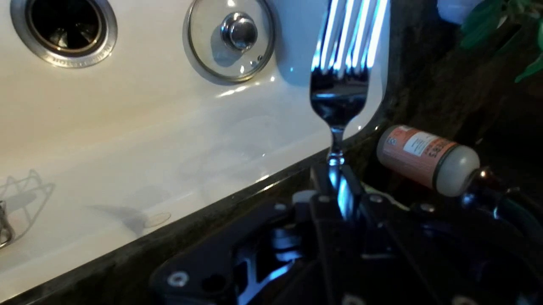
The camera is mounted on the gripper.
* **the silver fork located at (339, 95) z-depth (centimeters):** 15.9
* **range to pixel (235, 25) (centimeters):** 49.6
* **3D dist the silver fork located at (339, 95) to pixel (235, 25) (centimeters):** 39.2
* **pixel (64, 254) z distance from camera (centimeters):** 34.8
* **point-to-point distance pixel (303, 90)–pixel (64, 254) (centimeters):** 45.5
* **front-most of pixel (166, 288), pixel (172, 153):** pixel (166, 288)
